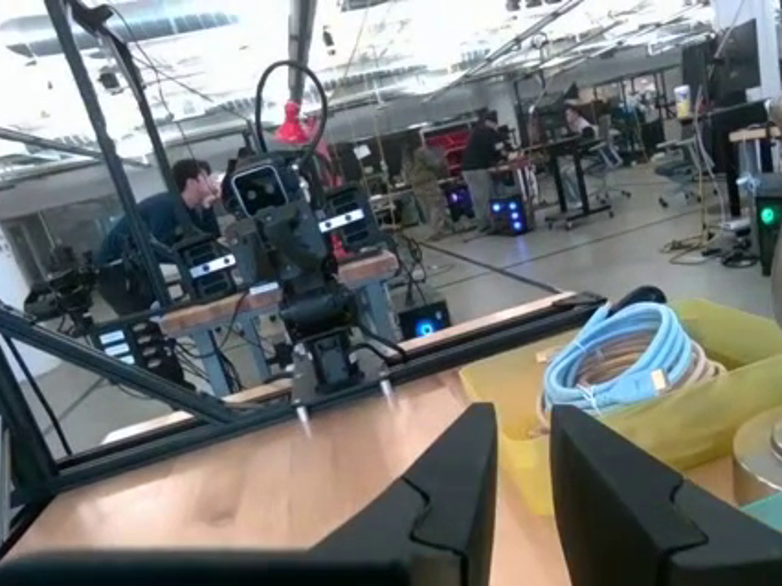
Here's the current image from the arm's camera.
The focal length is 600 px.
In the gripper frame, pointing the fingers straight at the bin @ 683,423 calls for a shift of 14 centimetres to the right and 16 centimetres down.
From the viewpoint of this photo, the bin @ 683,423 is 43 centimetres away.
